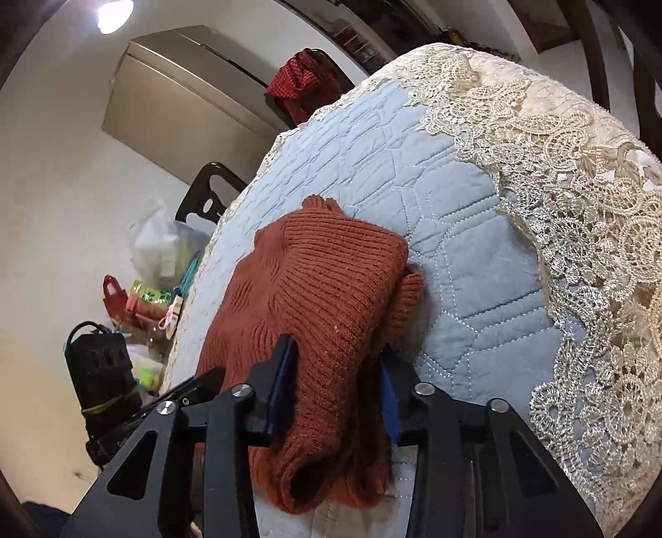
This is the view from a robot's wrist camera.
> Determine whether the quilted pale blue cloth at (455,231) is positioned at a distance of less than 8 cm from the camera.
nope
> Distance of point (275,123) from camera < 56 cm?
nope
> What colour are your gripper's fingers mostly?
Mostly black
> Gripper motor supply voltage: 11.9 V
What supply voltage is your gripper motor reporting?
My gripper motor is reporting a supply voltage of 11.9 V.
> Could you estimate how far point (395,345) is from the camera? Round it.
12 cm
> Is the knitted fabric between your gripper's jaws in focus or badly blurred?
In focus
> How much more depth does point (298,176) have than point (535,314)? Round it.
28 cm
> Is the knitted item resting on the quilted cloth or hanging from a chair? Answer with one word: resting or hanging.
Resting
